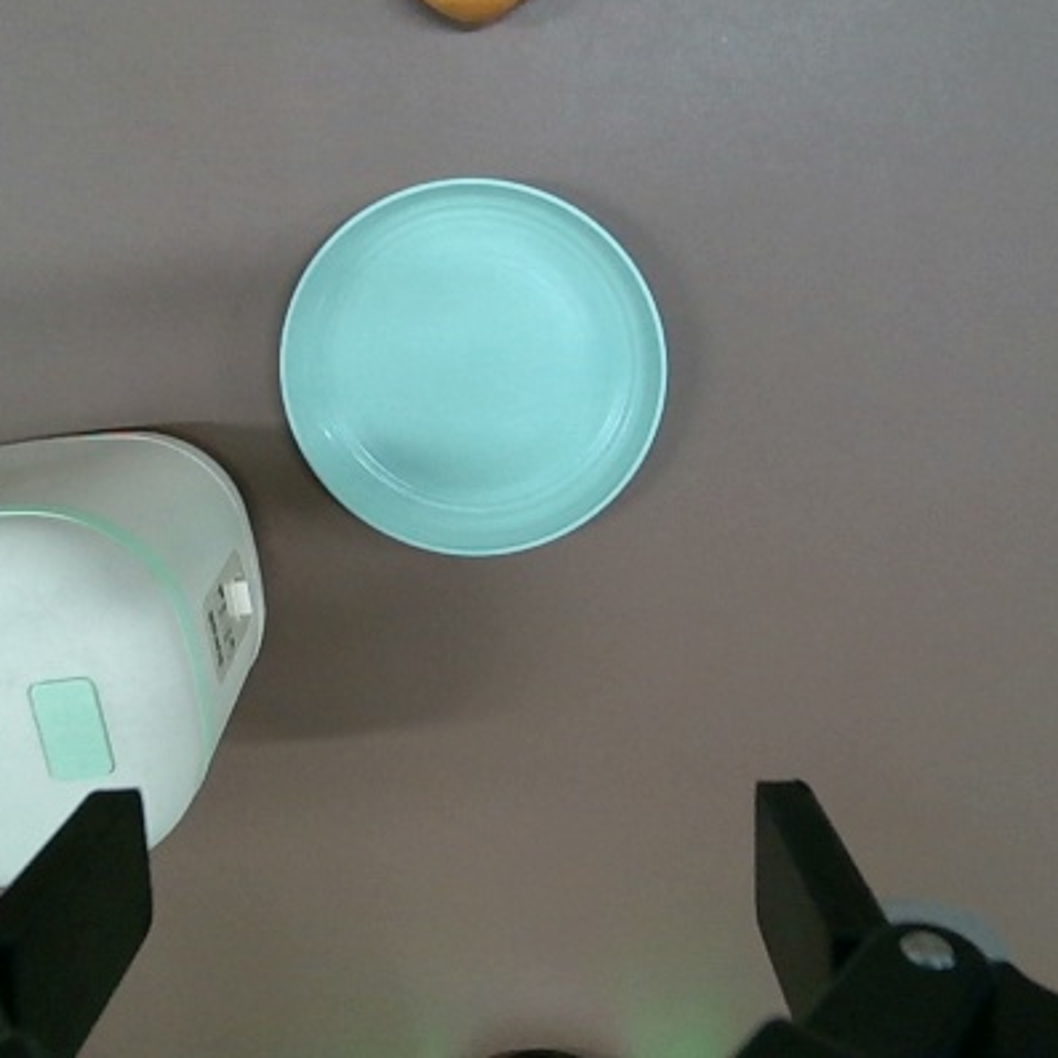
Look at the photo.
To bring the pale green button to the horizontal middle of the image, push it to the right.
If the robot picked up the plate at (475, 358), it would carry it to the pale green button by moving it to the left in the frame.
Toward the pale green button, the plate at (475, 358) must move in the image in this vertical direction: down.
